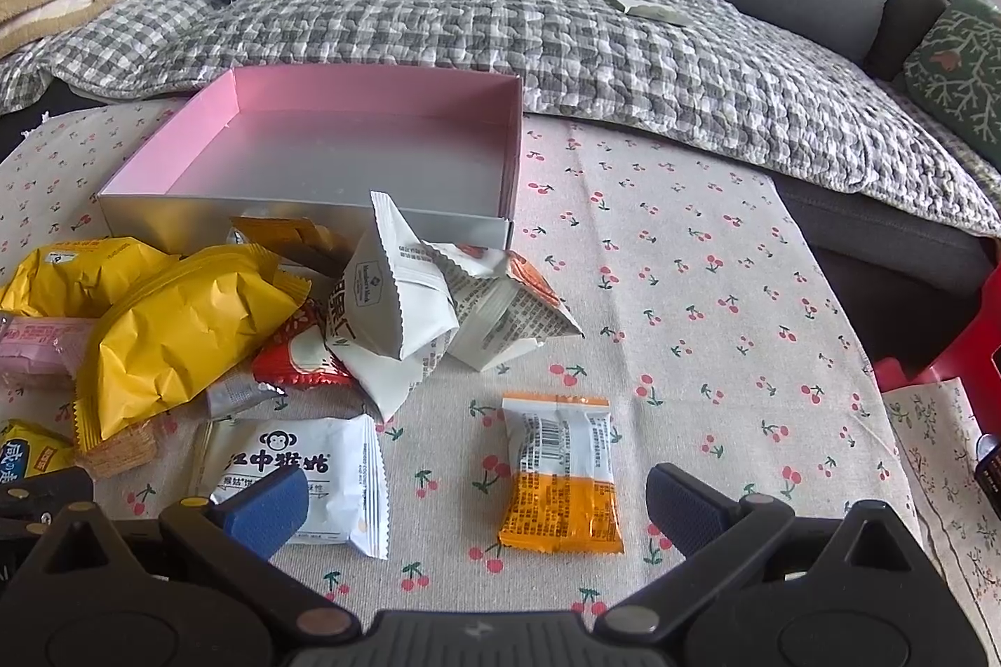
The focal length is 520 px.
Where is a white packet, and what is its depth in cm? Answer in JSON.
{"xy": [506, 306], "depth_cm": 21.1}
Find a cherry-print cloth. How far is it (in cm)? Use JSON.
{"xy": [724, 356], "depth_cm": 27.3}
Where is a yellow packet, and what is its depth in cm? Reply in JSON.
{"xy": [210, 309], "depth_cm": 18.9}
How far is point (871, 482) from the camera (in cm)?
22.6
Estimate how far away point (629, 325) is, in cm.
27.8
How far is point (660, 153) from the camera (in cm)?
41.3
